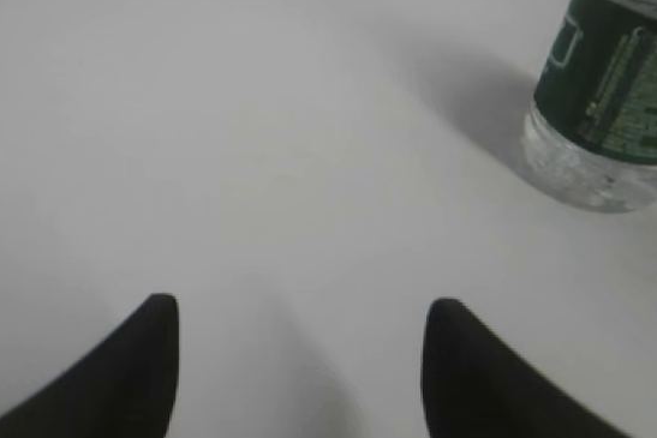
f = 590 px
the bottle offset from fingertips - 0.097 m right / 0.031 m up / 0.084 m forward
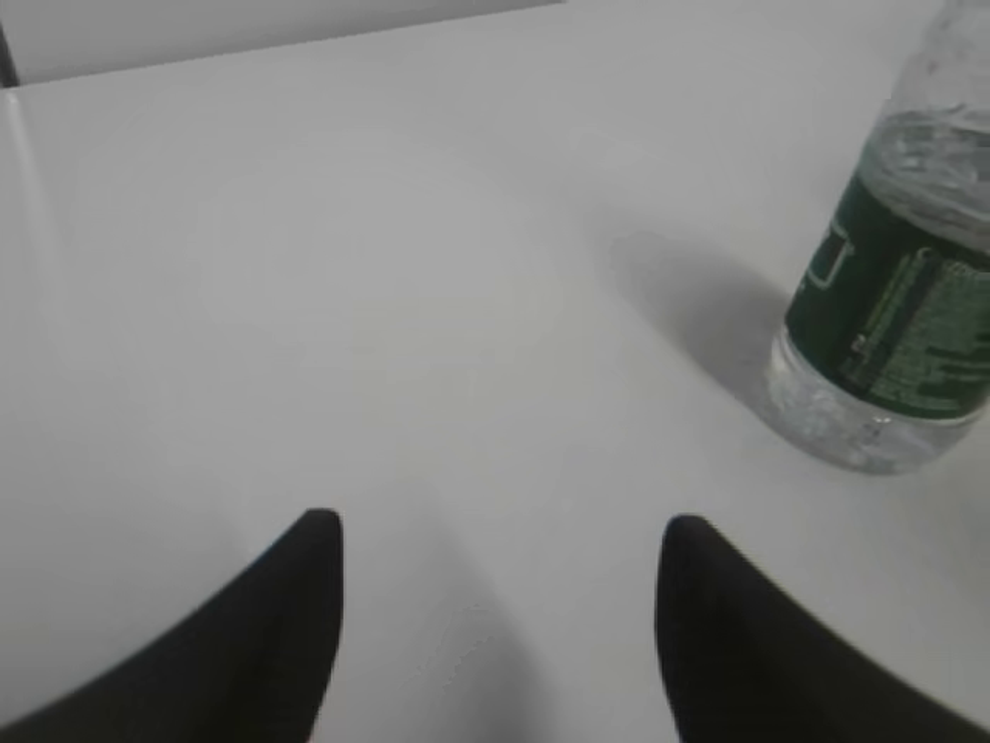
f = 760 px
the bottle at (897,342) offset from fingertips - 0.099 m right / 0.004 m up / 0.080 m forward
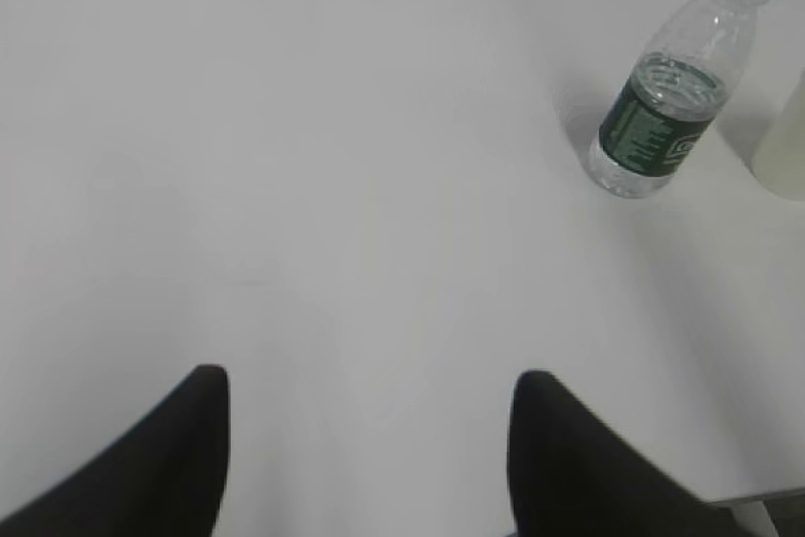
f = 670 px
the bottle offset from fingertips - 0.182 m right / 0.000 m up / 0.320 m forward
